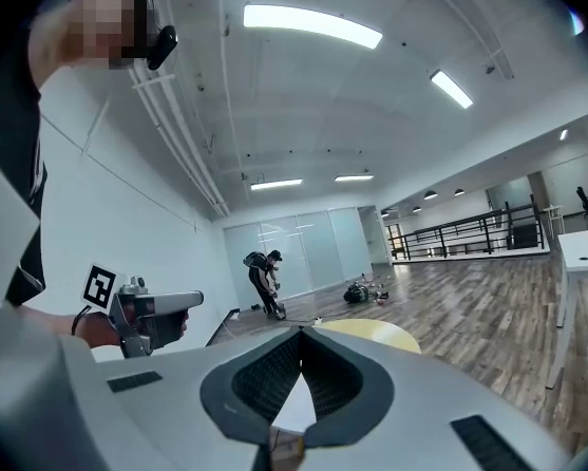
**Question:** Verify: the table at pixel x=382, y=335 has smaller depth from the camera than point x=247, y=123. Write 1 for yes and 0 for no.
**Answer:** 1

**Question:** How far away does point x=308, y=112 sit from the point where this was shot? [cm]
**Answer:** 277.0

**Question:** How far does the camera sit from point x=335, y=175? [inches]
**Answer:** 200.2

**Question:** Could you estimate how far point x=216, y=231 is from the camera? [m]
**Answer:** 4.230

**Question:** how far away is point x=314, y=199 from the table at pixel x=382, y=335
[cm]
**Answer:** 478.8

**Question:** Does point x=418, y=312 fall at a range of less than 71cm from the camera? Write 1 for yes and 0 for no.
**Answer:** 0

